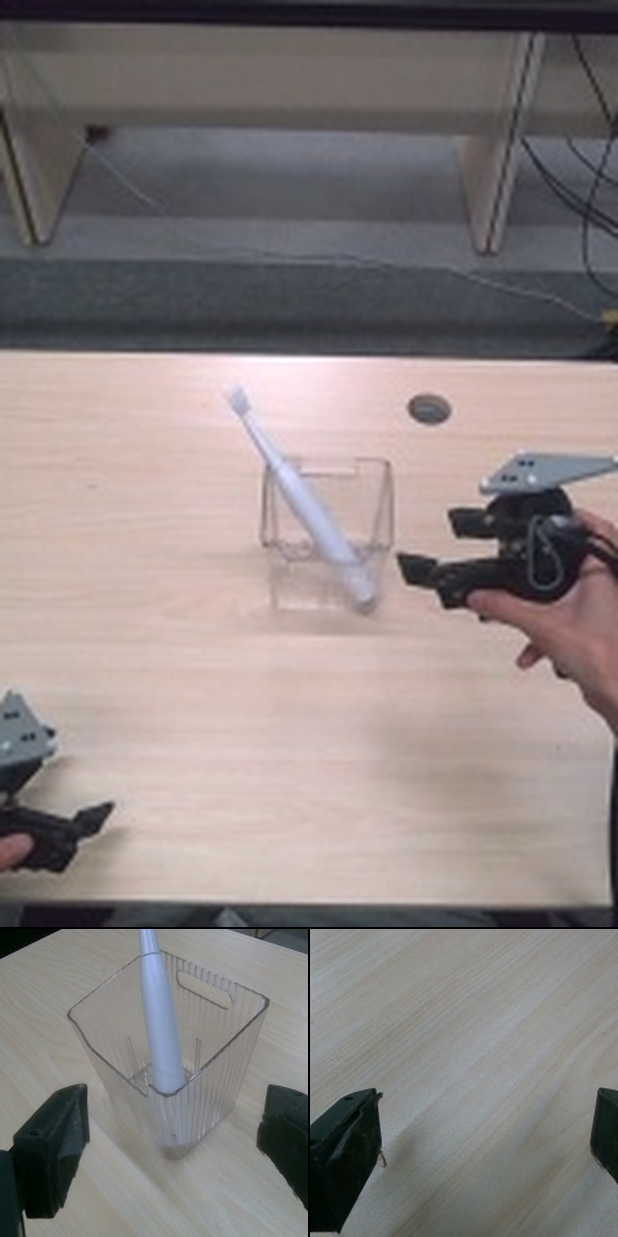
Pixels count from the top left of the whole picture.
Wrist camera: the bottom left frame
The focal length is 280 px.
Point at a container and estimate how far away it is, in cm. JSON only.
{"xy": [217, 1073], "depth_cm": 17.1}
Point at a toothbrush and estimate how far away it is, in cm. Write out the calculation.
Position in the image: (158, 1019)
Edges: (146, 1013), (173, 1009)
Size in the image = sqrt((173 - 146)**2 + (1013 - 1009)**2) = 27 px
Real size ~ 2.1 cm
Depth = focal length * real size / size in the image = 280 * 2.1 / 27 = 21.8 cm
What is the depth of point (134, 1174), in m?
0.233
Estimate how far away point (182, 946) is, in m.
0.441
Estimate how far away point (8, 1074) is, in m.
0.318
